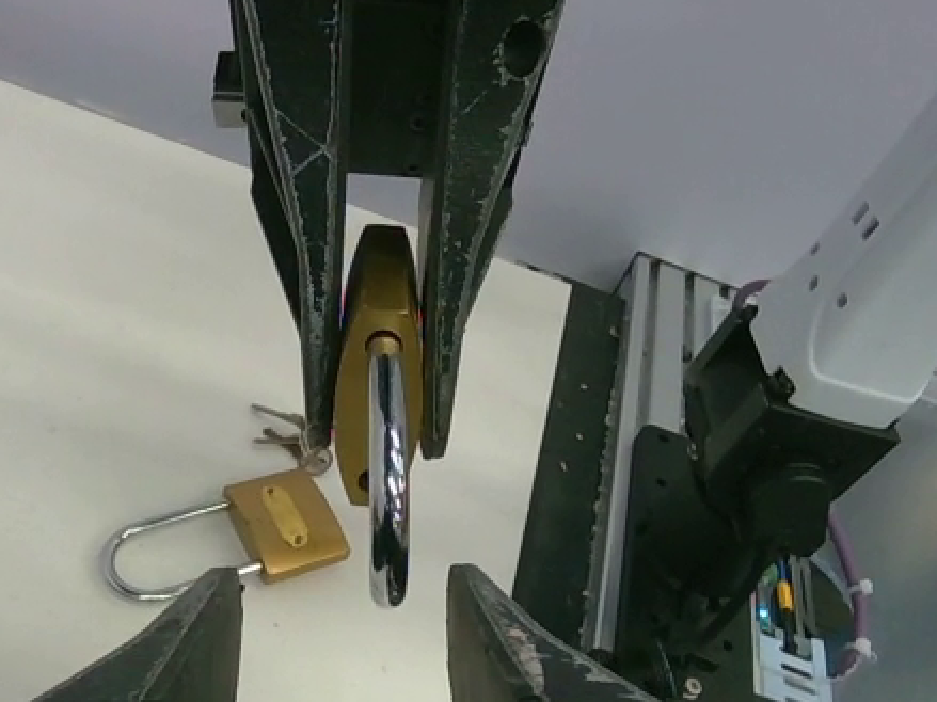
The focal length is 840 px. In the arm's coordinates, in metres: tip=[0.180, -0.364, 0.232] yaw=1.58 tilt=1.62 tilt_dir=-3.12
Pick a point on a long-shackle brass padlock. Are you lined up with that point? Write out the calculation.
Long-shackle brass padlock: pixel (376, 423)
Where the gripper would land if lowered vertically: (341, 581)
Error right in the picture ≈ 0.002 m
Error up in the picture ≈ 0.018 m
Picture right, in the arm's axes = (cos(yaw), sin(yaw)) = (cos(1.58), sin(1.58)) = (-0.009, 1.000)
Picture up, in the arm's axes = (-sin(yaw), cos(yaw)) = (-1.000, -0.009)
Move = error right * picture right + error up * picture up = 0.002 * (-0.009, 1.000) + 0.018 * (-1.000, -0.009) = (-0.018, 0.002) m
Target = tip + move = (0.180, -0.364) + (-0.018, 0.002) = (0.162, -0.362) m
Distance to move = sqrt((-0.018)^2 + 0.002^2) = 0.018 m
Lined up (within 0.02 m)? 0.018 < 0.02, so yes
